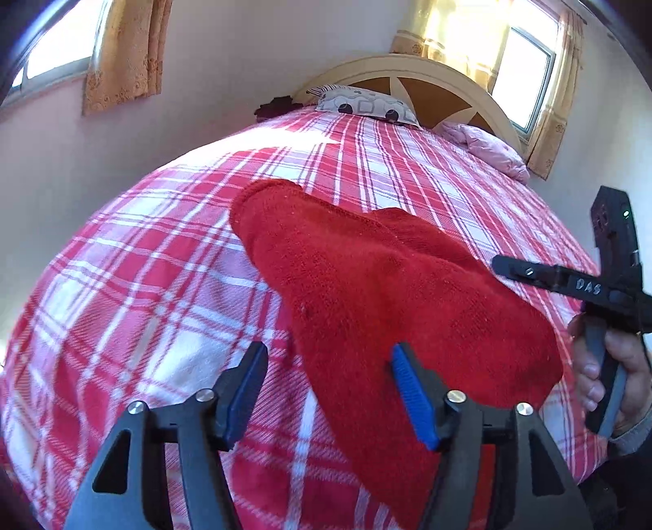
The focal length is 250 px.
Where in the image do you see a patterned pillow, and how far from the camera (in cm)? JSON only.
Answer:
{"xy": [367, 104], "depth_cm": 111.0}

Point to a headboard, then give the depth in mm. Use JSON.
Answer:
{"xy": [428, 88], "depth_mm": 1263}

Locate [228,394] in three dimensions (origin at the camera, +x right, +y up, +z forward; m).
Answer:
(-0.033, -0.038, 0.073)

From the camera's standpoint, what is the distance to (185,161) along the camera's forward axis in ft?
1.027

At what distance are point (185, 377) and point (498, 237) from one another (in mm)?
462

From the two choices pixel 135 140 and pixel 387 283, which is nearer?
pixel 387 283

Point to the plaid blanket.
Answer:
[122, 285]

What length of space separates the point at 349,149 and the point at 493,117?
5.326ft

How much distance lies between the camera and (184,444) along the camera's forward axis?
0.048m

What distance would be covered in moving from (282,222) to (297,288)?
5.5cm

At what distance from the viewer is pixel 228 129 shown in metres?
1.593

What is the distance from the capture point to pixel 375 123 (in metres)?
1.160

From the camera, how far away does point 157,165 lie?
104.1 cm

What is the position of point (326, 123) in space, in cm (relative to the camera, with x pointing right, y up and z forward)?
(-0.7, 61.0, 84.2)

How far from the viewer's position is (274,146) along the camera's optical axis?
1.407 feet

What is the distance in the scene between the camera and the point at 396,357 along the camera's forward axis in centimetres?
10.9

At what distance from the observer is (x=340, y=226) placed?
7.23 inches

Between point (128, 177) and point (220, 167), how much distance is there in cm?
106.7

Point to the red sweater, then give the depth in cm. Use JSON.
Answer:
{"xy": [367, 294], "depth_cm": 14.2}

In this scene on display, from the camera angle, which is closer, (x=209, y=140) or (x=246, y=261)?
(x=246, y=261)

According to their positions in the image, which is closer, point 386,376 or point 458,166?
point 386,376
